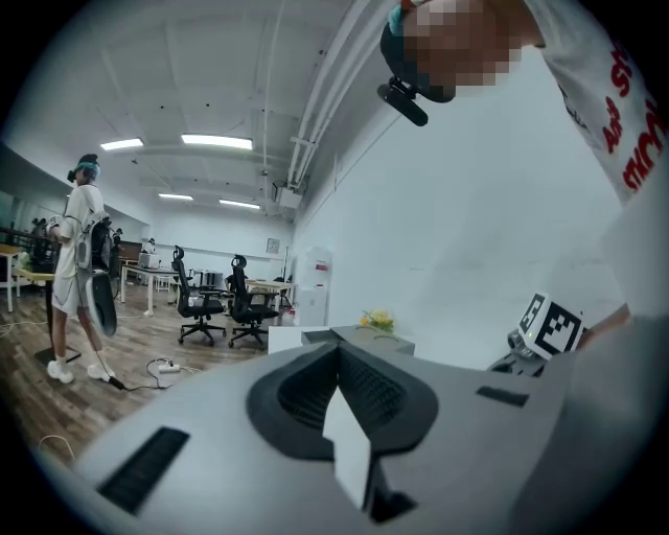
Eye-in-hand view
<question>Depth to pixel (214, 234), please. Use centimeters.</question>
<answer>458.2 cm</answer>
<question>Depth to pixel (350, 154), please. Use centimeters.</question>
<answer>160.4 cm</answer>
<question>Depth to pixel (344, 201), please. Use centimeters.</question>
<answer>161.5 cm</answer>
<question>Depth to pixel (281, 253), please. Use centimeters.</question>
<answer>552.6 cm</answer>
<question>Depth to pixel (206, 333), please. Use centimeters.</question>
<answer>160.3 cm</answer>
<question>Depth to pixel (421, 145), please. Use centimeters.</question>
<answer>66.9 cm</answer>
